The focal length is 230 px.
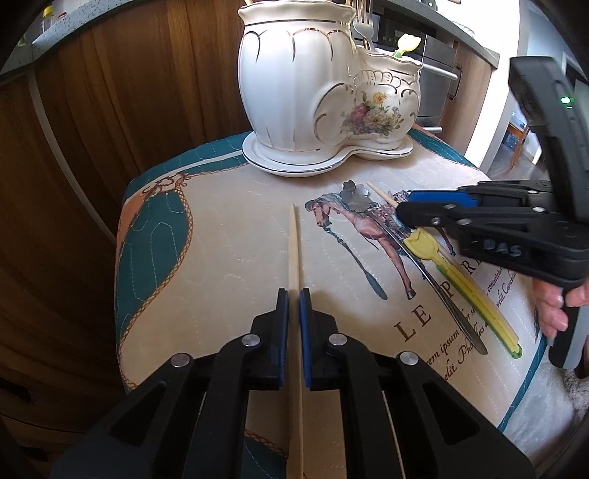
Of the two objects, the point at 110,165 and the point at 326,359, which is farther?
the point at 110,165

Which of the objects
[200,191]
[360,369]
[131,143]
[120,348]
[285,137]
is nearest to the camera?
[360,369]

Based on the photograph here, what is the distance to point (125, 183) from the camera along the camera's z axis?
338 millimetres

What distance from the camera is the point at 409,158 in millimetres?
224

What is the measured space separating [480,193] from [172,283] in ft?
0.765

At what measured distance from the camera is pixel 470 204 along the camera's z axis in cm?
12.7

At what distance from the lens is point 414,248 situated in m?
0.147

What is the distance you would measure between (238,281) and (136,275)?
78mm

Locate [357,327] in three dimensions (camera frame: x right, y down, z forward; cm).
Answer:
(3.7, 4.8, 11.8)

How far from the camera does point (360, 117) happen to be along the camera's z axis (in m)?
0.158

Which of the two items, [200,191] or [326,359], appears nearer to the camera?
[326,359]

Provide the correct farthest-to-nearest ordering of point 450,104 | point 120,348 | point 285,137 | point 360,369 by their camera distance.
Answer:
point 450,104
point 285,137
point 120,348
point 360,369

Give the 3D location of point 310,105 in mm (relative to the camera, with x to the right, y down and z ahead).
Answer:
(12, -89, 128)

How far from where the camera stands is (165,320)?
11.6cm

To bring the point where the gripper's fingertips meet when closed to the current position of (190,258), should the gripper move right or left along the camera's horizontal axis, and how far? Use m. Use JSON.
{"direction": "left", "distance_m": 0.069}

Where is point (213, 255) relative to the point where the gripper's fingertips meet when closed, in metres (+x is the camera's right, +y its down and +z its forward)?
(-0.052, -0.025, 0.015)

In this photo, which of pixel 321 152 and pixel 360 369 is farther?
pixel 321 152

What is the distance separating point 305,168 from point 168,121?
29.7 centimetres

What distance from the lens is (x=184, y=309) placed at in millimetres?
122

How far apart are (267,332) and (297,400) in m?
0.046

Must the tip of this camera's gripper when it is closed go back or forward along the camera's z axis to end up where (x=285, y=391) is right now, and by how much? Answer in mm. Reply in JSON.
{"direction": "back", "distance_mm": 34}

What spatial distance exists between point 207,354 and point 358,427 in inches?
3.65

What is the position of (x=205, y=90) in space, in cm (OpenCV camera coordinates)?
(-14.4, -25.4, 29.8)

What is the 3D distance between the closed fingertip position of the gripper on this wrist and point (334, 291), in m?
0.026

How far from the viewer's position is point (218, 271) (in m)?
0.139

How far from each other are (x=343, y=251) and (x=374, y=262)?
2.3 centimetres

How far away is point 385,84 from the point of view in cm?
13.8
